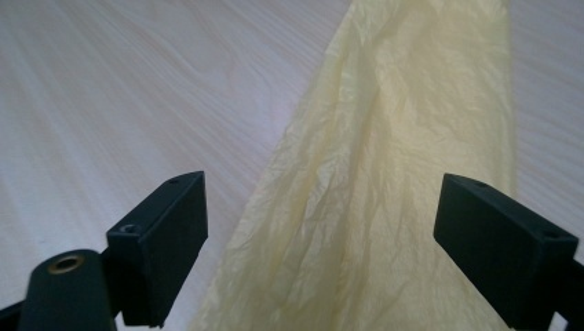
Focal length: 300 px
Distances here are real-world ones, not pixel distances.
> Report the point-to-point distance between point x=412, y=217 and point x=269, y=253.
7.4 cm
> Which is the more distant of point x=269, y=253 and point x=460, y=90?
point x=460, y=90
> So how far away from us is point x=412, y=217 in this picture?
15.2 cm
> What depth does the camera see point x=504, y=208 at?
6.9 cm
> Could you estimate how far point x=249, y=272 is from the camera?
13.6 cm
